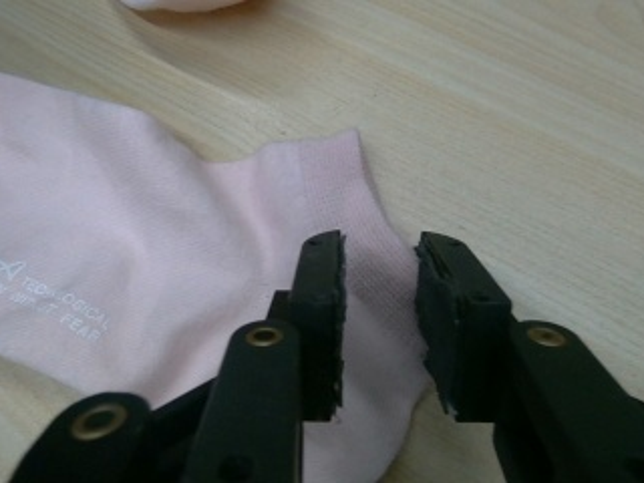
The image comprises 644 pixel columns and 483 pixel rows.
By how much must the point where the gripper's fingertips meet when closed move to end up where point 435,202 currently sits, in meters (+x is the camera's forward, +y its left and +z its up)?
(0.016, -0.019, 0.018)

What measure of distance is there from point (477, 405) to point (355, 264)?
0.040 m

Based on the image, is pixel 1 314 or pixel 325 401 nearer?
pixel 325 401

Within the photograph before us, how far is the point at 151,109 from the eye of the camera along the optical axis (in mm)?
148

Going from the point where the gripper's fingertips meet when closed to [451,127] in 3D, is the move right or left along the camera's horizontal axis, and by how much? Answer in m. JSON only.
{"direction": "right", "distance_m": 0.027}

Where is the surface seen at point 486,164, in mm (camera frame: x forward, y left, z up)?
(131, -50, 24)

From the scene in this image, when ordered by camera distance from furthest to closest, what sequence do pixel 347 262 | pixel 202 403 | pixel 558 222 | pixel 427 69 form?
1. pixel 427 69
2. pixel 558 222
3. pixel 347 262
4. pixel 202 403

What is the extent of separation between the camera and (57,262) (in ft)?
0.410

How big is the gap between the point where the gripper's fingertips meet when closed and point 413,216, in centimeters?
2.4

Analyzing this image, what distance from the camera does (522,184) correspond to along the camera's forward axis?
0.419 feet

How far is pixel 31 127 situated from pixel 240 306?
0.322ft

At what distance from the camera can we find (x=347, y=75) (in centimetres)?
14.6

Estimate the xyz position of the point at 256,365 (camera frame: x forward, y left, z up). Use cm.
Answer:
(6.3, 0.9, -1.8)

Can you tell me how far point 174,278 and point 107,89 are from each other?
77mm

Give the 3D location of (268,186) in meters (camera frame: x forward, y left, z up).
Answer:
(0.131, 0.016, 0.016)

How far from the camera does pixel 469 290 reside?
74 mm

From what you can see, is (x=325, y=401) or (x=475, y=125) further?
(x=475, y=125)

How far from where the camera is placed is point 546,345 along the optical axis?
0.066m

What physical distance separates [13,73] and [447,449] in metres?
0.185

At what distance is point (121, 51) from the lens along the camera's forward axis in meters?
0.158

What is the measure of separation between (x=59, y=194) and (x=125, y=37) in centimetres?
6.5

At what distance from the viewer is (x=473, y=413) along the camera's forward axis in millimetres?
75

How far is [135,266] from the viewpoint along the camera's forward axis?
0.406ft

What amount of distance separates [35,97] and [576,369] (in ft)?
0.542

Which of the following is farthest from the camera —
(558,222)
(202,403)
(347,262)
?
(558,222)

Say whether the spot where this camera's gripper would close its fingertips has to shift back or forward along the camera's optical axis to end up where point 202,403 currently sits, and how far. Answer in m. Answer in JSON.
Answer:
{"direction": "back", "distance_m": 0.045}
